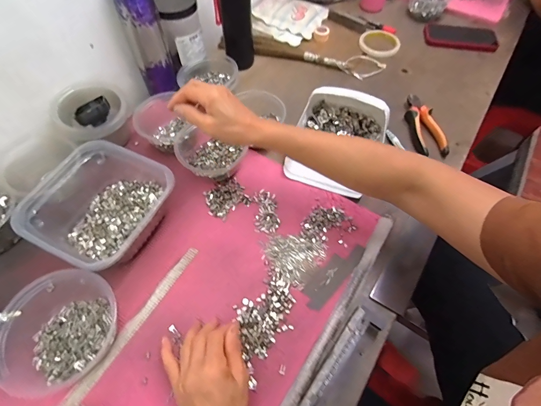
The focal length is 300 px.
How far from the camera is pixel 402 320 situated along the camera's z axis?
0.947 metres

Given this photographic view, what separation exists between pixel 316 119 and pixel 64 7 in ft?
1.441

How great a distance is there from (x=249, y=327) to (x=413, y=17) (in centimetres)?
88.6

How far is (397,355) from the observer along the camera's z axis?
3.160 ft

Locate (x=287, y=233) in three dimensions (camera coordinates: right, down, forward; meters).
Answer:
(0.027, 0.048, 0.475)

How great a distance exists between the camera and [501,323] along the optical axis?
1.786 ft

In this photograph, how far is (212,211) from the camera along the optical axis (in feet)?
1.624

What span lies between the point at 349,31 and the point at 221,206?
0.598 m

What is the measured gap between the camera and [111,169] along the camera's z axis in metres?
0.501

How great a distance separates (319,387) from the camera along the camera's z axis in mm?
358

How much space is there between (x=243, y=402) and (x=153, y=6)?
60.8 cm

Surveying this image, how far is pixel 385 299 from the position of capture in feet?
1.412

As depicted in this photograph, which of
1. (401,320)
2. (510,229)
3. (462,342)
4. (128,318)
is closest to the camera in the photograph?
(510,229)

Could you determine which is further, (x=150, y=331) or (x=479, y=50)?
(x=479, y=50)

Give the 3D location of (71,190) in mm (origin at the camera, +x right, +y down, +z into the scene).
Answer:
(-313, -20, 478)

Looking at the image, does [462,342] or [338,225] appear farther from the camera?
[462,342]

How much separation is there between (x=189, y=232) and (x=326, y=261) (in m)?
0.215

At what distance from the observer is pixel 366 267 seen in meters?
0.453

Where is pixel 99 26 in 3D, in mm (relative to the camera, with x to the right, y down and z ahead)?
(-295, -304, 524)

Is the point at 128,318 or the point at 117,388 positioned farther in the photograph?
the point at 128,318

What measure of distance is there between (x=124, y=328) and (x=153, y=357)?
5.9cm

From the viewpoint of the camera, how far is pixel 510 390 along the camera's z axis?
0.941 ft

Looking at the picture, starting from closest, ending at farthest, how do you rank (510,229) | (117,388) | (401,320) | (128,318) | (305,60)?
1. (510,229)
2. (117,388)
3. (128,318)
4. (305,60)
5. (401,320)
